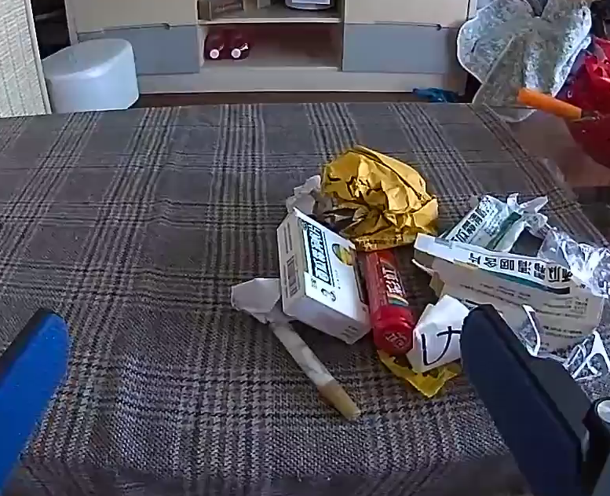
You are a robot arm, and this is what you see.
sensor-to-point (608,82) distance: 53.9 centimeters
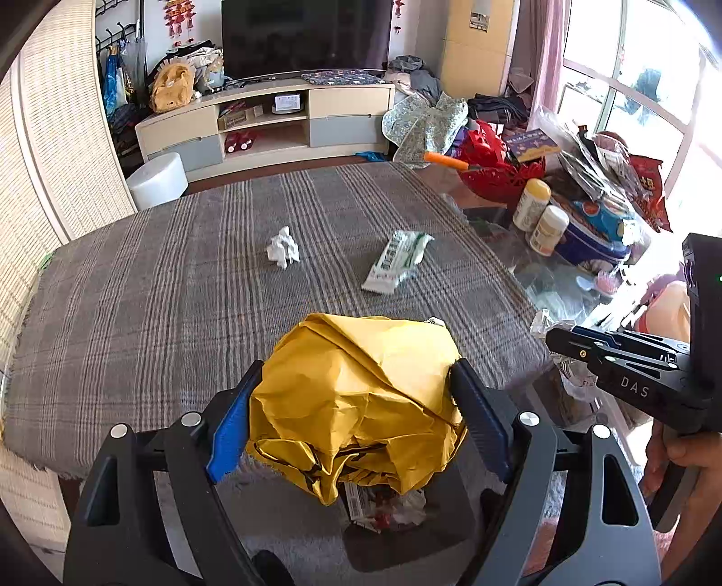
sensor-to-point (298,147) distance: 140.5 centimeters
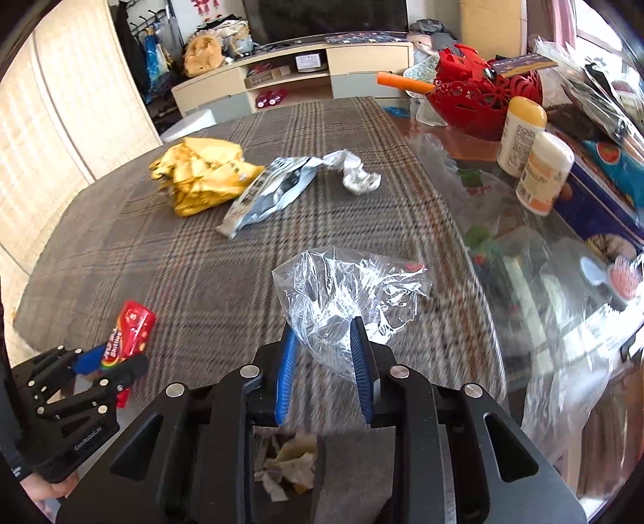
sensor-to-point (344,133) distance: 32.1 centimeters
